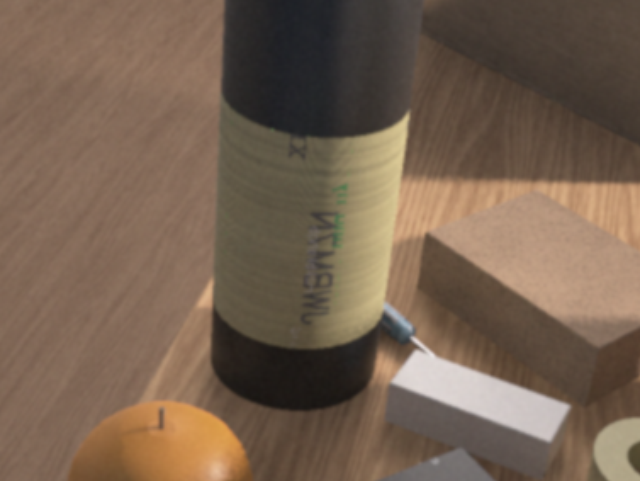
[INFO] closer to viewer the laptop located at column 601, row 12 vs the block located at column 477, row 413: the block
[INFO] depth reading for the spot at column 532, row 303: 65.8 cm
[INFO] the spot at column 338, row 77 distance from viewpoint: 53.3 cm
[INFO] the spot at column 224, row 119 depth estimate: 57.4 cm
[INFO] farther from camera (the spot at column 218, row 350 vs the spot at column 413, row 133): the spot at column 413, row 133
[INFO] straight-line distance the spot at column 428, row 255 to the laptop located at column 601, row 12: 24.4 cm
